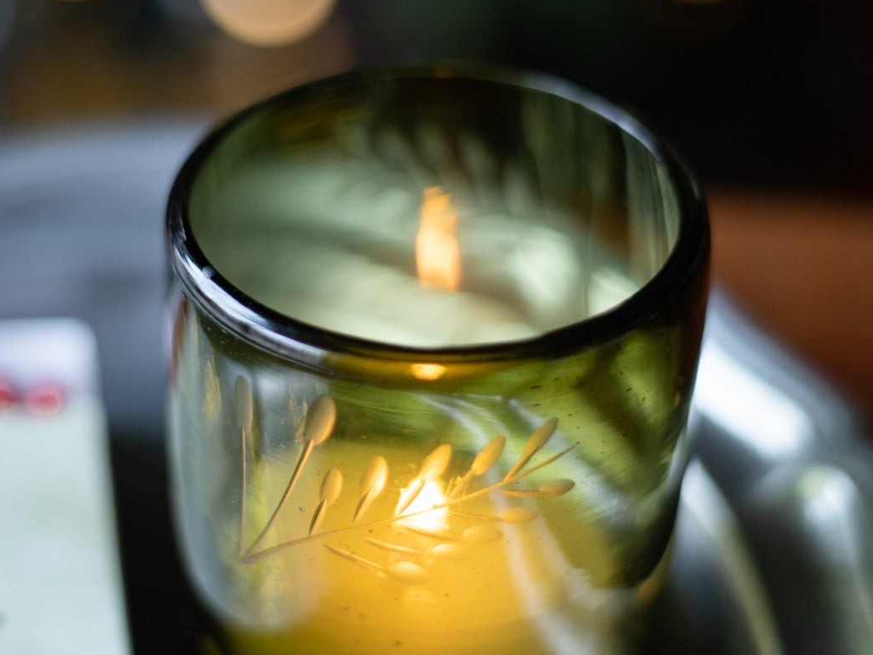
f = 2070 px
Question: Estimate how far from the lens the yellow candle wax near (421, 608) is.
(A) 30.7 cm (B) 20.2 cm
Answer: A

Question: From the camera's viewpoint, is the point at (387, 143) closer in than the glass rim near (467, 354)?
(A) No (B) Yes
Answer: A

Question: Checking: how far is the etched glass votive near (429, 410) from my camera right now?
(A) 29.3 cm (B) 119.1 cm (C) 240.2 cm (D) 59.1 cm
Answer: A

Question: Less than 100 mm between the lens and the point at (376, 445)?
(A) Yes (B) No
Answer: B

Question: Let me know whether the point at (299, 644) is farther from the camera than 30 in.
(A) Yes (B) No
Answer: B

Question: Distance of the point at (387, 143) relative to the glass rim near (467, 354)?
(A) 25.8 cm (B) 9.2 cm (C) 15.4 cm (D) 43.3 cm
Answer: B

